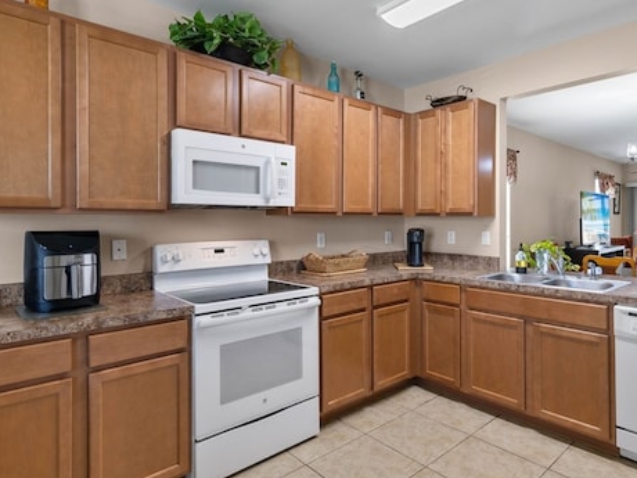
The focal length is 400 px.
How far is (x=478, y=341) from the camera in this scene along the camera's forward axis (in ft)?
8.89

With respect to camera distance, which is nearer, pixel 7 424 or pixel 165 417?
pixel 7 424

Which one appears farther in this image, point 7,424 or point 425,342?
point 425,342

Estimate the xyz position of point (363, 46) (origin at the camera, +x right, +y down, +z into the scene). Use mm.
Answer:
(342, -1430, 2882)

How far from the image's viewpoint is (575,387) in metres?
2.25

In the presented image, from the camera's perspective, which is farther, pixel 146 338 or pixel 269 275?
pixel 269 275

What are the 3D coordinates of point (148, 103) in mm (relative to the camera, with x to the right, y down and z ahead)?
(-868, -705, 2107)

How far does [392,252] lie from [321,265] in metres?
1.08

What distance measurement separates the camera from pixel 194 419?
1994 millimetres

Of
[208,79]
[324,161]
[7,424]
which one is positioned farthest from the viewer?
[324,161]

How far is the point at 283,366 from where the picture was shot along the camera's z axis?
2285 millimetres

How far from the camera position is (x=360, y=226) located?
3.53 m

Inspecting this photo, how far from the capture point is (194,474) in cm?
201

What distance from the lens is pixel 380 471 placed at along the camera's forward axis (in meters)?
2.12

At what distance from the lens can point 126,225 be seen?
7.70 feet

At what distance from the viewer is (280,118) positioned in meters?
2.59

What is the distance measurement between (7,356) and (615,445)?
2.92m

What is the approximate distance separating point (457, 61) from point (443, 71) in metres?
0.21

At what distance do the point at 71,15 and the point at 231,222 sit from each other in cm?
139

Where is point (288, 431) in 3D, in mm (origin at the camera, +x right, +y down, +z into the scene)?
(-161, 1099, 2319)

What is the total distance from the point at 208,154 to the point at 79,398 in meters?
1.28

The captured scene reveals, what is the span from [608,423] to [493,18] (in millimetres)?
2494

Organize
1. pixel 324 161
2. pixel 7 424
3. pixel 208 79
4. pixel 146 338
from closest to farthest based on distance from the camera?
pixel 7 424
pixel 146 338
pixel 208 79
pixel 324 161
